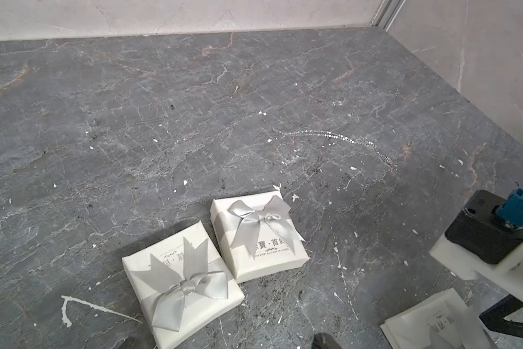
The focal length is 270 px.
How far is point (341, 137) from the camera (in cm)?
41.6
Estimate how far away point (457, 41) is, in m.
0.608
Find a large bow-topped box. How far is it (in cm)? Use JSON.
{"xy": [186, 289], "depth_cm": 21.0}
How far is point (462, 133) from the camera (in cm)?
48.5
